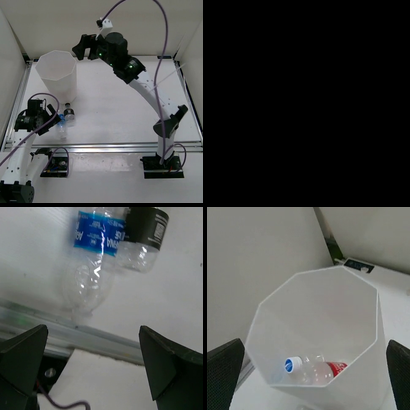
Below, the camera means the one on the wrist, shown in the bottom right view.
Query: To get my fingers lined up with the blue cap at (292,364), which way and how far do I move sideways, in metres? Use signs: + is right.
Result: -0.053
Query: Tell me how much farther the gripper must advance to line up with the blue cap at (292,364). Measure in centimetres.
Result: 13.4
